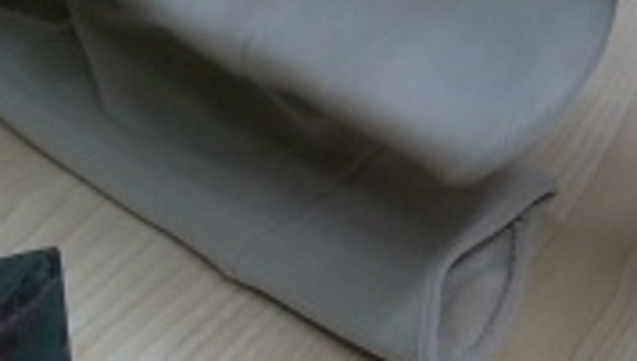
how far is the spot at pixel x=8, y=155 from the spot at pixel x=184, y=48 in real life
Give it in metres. 0.061
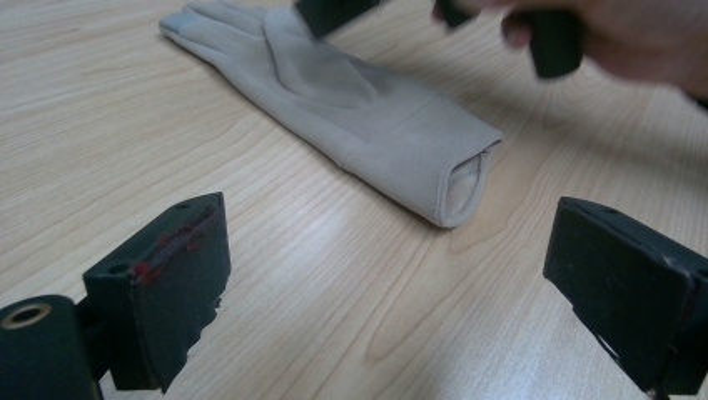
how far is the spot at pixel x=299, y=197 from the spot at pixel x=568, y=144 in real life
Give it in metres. 0.168
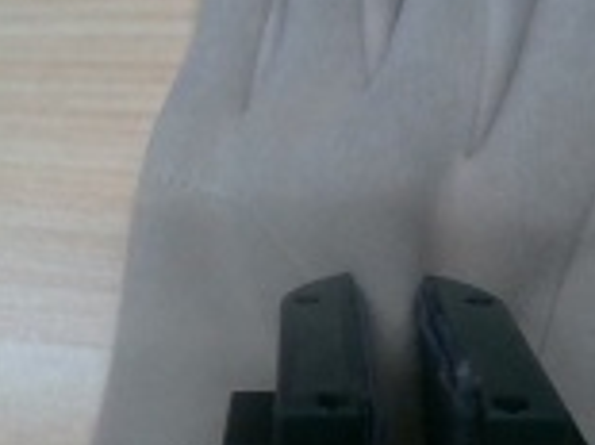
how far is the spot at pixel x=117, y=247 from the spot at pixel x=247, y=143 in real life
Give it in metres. 0.028
